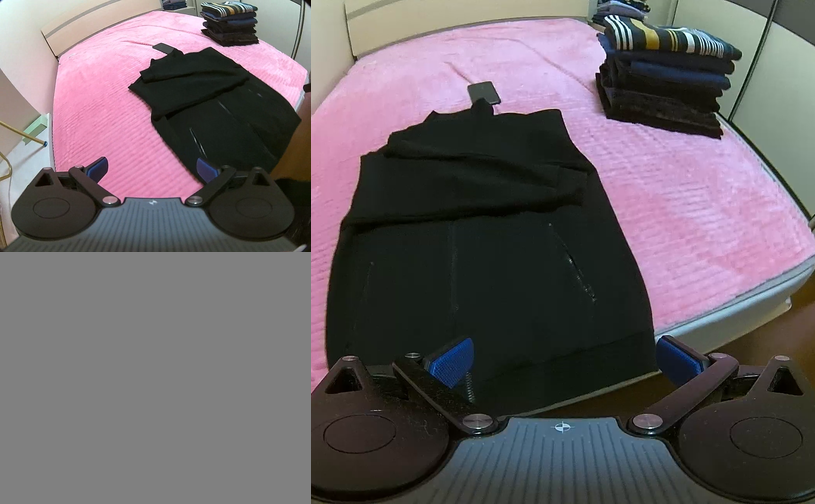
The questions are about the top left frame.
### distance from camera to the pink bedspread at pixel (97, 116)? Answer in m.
0.564 meters

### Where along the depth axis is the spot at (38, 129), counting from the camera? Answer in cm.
58.8 centimeters

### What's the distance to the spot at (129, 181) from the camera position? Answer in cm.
39.8 centimeters

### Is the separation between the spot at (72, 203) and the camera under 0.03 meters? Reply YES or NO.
NO

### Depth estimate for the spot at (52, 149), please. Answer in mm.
547 millimeters

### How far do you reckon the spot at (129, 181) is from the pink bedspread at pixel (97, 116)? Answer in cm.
31.0 centimeters

